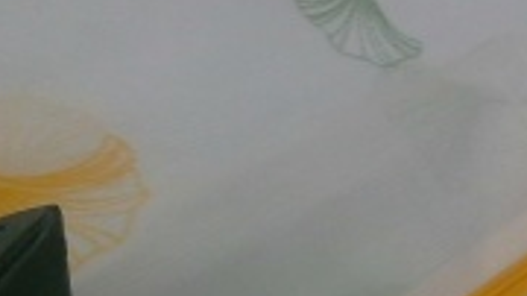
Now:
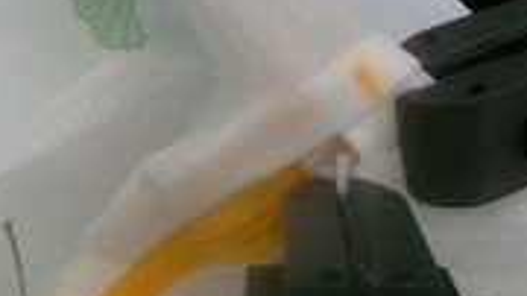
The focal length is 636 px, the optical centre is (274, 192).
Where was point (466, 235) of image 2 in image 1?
out of view
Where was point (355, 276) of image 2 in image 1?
out of view
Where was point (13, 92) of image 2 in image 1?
out of view
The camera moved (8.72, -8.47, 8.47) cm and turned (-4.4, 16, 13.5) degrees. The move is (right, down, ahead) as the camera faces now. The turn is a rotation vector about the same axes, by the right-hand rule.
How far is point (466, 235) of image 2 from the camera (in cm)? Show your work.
Same point in image 1: out of view, so can't triangulate
Estimated depth ≈ 13.5 cm
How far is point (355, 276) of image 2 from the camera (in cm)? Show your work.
Same point in image 1: out of view, so can't triangulate
Estimated depth ≈ 8.2 cm
